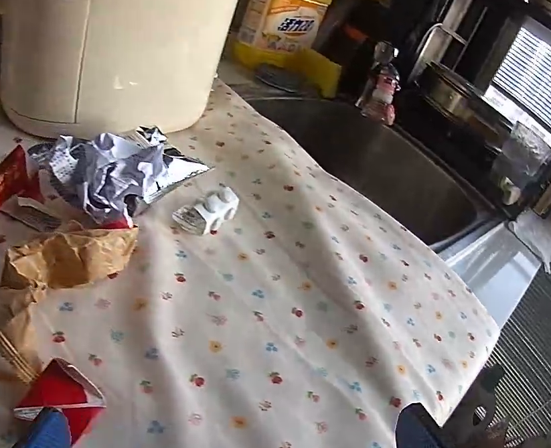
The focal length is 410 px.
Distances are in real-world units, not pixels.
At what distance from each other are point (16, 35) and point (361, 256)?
0.337 metres

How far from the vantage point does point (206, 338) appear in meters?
0.228

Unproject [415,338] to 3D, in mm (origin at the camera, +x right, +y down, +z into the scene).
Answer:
(107, 82, 289)

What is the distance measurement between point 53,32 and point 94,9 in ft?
0.116

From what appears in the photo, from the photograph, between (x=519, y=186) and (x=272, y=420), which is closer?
(x=272, y=420)

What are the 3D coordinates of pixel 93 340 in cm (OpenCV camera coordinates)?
(-9.7, 6.1, 19.9)

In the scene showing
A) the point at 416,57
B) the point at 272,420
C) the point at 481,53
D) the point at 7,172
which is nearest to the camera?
the point at 272,420

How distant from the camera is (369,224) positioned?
378 millimetres

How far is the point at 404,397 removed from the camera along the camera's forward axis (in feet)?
0.784

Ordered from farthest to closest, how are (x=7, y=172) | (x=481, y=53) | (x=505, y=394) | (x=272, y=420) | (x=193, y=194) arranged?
(x=505, y=394) > (x=481, y=53) > (x=193, y=194) > (x=7, y=172) > (x=272, y=420)

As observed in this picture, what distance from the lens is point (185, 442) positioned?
0.573ft

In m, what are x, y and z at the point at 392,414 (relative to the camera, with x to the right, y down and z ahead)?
(0.075, 0.114, 0.228)

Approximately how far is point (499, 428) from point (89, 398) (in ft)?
3.262

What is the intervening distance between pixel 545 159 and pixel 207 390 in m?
0.622

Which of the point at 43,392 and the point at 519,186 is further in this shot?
the point at 519,186

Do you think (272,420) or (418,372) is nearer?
(272,420)

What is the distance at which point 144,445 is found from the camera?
166mm

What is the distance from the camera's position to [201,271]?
267 mm

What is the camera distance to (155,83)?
0.329 metres

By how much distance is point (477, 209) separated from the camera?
57.2 cm

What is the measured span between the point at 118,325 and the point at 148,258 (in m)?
0.055

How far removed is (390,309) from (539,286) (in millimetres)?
696

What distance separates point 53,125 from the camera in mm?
302
